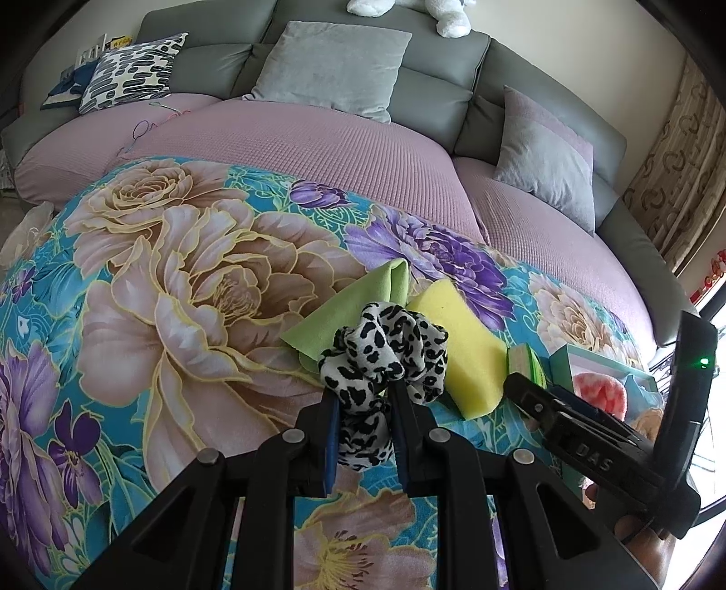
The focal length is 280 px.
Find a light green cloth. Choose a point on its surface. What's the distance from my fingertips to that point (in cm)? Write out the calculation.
Where the fingertips would meet: pixel (361, 385), depth ≈ 13.1 cm
Light green cloth: pixel (386, 283), depth ≈ 17.3 cm
Ahead = object depth - fingertip depth = 17.3 - 13.1 = 4.2 cm
Right of the fingertips ≈ 1.6 cm
Down from the fingertips ≈ -5.3 cm
Distance = √(ahead² + right² + down²) = √(4.2² + 1.6² + (-5.3)²) = 6.9 cm
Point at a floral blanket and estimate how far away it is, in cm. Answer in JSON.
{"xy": [144, 316], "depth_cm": 16.2}
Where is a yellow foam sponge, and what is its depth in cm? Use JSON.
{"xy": [477, 355], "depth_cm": 18.4}
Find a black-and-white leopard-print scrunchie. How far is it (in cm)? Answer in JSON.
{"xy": [414, 355], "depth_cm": 11.9}
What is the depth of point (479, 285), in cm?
29.5
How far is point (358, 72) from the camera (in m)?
0.531
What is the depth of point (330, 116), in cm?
51.4
